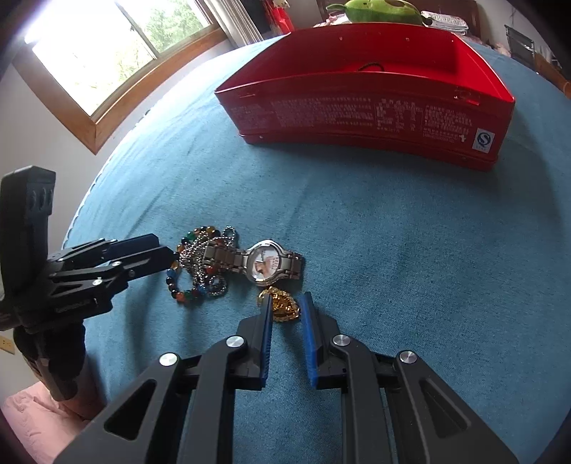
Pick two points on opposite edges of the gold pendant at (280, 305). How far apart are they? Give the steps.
Actual size: about 2.6 cm
Edge pixels: (265, 289), (294, 320)
Size in pixels = sqrt((294 - 265)^2 + (320 - 289)^2) = 42 px
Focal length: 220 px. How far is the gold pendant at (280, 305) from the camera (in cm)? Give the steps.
Depth = focal length * actual size / size in pixels = 220 * 2.6 / 42 = 13.6 cm
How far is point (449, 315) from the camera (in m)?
0.091
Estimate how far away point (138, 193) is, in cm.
26.2
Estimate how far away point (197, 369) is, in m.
0.065
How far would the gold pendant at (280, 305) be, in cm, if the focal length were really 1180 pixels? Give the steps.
Depth = focal length * actual size / size in pixels = 1180 * 2.6 / 42 = 73.0 cm
